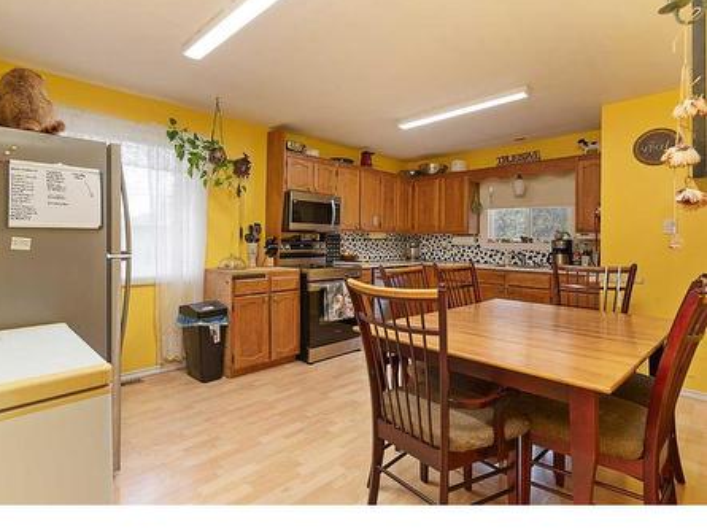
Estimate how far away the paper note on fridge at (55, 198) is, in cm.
146.8
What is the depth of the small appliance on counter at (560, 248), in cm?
431.6
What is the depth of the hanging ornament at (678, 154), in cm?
127.5
